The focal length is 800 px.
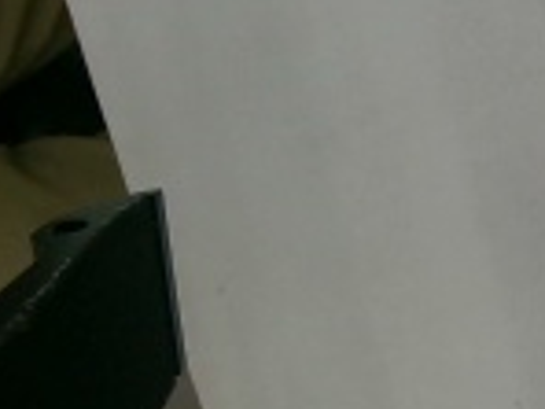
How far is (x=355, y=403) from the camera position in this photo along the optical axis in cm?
27.6

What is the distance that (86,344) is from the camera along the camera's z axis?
8.7 centimetres

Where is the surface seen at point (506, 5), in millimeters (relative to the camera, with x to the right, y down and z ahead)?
(79, -68, 262)

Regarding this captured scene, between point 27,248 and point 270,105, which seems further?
point 27,248

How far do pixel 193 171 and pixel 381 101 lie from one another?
7.0cm

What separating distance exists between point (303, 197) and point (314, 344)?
1.99 inches

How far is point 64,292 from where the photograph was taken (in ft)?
0.275

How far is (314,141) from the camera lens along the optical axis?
28.1 centimetres

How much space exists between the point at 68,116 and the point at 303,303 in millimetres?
329

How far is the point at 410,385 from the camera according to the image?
271mm

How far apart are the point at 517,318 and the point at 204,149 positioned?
0.123m

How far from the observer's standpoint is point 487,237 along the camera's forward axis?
264 mm

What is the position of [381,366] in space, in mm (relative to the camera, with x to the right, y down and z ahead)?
(37, 55, 274)

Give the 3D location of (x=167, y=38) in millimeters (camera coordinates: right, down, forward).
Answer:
(-35, -59, 296)

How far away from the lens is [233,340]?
0.945ft

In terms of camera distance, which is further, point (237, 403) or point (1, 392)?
point (237, 403)

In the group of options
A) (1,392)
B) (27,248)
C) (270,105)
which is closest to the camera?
(1,392)

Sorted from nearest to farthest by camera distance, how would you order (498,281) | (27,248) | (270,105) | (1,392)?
(1,392)
(498,281)
(270,105)
(27,248)

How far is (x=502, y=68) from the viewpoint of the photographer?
26.3cm

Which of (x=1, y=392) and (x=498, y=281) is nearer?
(x=1, y=392)

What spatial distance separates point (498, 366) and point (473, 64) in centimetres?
10.3

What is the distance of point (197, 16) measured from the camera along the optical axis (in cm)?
29.3

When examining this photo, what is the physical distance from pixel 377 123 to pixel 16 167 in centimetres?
27.7
